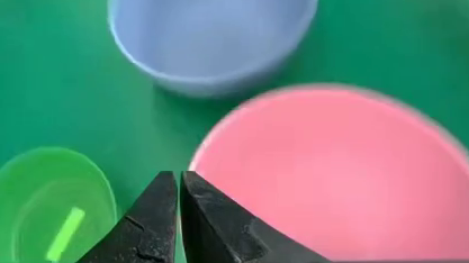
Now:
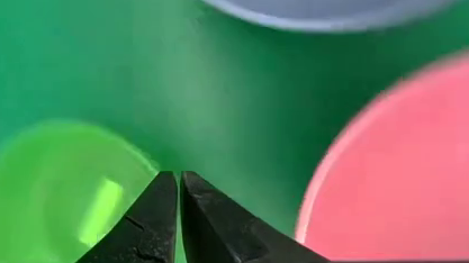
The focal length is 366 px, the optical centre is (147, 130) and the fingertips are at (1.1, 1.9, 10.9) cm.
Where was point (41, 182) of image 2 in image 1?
[22, 206]
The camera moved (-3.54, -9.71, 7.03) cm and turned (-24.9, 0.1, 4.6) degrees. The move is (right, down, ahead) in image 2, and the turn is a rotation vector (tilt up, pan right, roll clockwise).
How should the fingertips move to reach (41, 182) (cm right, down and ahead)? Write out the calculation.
Match in image 1: (22, 206)
Lens distortion: small
Corrected for the turn = (22, 206) rotated by (24.9, -0.1, -4.6) degrees = (21, 55)
Parallax in y = 55 - 182 = -127 px
Pixels from centre = 55 - 130 = -75 px
Depth = (focal length * move down - pixels from centre * move ahead) / parallax = (366 * (-9.71) - (-75) * 7.03) / (-127) = (-3553.86 - (-527.25)) / (-127) = -3026.61 / (-127) = 23.8 cm
Right of the camera = (x - centre x) * depth / focal length = (41 - 147) * 23.8 / 366 = -6.9 cm
Down from the camera = (y - centre y) * depth / focal length = (182 - 130) * 23.8 / 366 = 3.4 cm
Offset = (right, down, depth) - fingertips = (-6.9, 3.4, 23.8) - (1.1, 1.9, 10.9) = (-8.0, 1.5, 12.9) cm
Between the fingers? no
